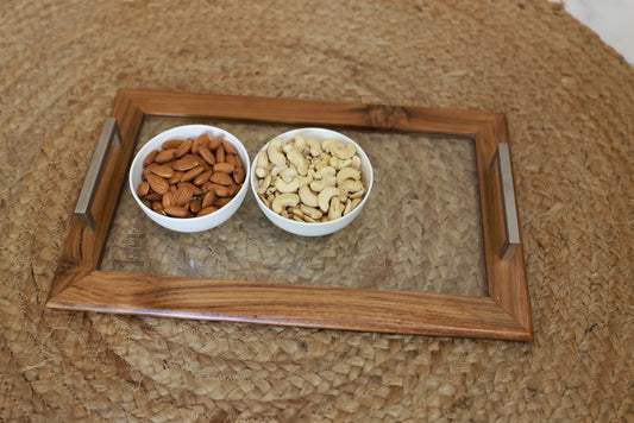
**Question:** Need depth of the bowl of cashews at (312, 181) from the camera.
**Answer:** I'd say 0.830m.

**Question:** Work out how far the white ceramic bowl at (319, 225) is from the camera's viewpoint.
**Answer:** Close to 0.801m.

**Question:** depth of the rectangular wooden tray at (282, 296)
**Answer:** Maybe 0.797m.

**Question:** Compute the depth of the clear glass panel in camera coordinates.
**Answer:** Looks like 0.830m.

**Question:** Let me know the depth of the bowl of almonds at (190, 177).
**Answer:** 0.827m or so.

